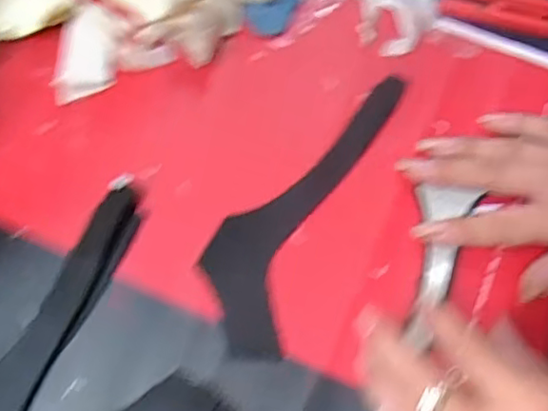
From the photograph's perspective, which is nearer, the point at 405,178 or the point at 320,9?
the point at 405,178

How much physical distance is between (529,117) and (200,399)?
239 mm

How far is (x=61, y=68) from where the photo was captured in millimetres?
389

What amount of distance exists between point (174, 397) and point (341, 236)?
4.80 inches

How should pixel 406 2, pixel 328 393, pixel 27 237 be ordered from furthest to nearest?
pixel 406 2
pixel 27 237
pixel 328 393

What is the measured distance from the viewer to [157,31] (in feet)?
1.272

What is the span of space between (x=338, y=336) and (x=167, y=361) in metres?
0.089

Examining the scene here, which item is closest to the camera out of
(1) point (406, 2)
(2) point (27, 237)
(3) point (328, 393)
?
(3) point (328, 393)

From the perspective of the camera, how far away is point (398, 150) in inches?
14.45

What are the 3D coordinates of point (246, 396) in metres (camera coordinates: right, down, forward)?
(-0.014, 0.097, 0.323)

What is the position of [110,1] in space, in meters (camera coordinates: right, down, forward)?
(-0.102, -0.128, 0.408)

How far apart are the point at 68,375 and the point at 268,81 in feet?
0.661

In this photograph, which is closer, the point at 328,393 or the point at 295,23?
the point at 328,393

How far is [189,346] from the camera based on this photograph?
332 millimetres

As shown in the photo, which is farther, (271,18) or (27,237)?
(271,18)

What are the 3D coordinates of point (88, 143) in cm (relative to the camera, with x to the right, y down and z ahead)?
(-10.8, -3.6, 37.4)

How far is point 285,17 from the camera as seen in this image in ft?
1.316

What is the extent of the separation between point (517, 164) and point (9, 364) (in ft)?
0.939

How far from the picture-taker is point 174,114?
384mm

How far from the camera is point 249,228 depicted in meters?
0.356

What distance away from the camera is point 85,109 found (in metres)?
0.382

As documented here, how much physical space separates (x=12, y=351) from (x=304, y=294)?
15.3 cm

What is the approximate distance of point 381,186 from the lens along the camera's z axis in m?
0.358
